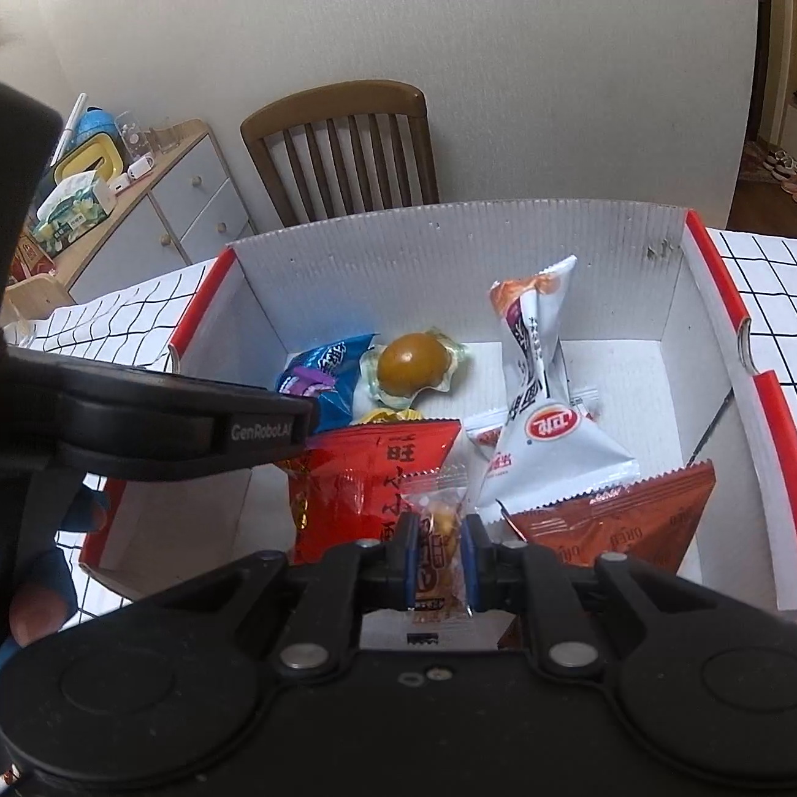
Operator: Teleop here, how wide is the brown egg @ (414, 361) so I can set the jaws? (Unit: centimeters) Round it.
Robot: 5 cm.
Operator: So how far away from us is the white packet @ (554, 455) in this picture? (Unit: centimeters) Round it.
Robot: 17 cm.
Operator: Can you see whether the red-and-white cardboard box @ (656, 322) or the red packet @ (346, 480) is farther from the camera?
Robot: The red-and-white cardboard box.
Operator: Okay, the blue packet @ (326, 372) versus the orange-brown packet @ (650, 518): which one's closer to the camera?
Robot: The orange-brown packet.
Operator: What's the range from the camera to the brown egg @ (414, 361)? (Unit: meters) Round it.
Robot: 0.27 m.
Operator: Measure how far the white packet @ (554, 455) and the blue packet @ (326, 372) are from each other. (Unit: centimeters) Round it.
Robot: 15 cm.
